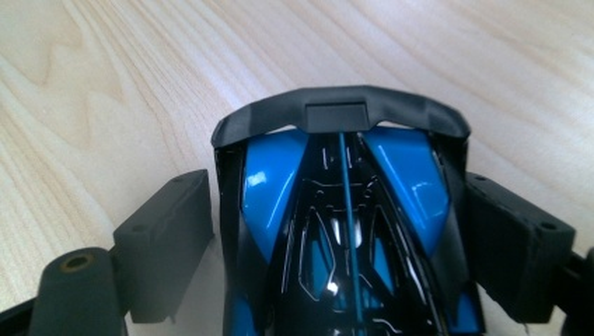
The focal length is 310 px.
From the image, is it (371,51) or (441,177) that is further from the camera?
(371,51)

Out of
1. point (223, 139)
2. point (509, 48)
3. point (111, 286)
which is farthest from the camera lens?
point (509, 48)

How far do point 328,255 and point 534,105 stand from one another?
0.373ft

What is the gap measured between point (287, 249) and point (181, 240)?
28 millimetres

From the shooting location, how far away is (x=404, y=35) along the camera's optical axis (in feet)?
0.45

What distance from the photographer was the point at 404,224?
0.213 ft

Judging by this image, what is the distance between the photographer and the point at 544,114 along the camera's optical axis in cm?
12.0

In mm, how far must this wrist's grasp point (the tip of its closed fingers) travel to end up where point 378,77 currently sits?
54

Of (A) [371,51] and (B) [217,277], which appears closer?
(B) [217,277]

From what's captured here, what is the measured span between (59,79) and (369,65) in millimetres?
136

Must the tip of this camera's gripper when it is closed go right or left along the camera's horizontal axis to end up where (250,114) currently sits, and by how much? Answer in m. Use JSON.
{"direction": "left", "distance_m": 0.020}

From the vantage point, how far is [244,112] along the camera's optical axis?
0.07 metres

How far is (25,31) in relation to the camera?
0.14 meters

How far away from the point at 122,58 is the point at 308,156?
0.12m

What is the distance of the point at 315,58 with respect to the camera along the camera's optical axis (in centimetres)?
13.4

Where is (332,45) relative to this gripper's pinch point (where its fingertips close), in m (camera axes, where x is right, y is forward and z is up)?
(0.007, 0.024, 0.061)

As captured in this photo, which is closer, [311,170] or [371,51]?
[311,170]

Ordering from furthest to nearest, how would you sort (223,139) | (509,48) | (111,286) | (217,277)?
(509,48)
(217,277)
(223,139)
(111,286)

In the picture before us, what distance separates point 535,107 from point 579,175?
30 mm

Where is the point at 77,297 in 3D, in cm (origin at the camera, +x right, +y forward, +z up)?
(-3.7, 5.1, -2.2)

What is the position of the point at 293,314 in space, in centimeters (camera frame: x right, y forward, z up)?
(-0.1, 6.3, -3.0)

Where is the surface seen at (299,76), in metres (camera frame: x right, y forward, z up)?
(0.001, 0.130, 0.039)

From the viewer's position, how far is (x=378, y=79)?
128 millimetres

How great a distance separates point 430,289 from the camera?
62mm

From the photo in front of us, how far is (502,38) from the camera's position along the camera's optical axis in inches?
5.32

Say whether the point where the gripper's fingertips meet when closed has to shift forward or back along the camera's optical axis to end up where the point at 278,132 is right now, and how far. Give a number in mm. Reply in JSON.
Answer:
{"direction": "back", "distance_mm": 39}
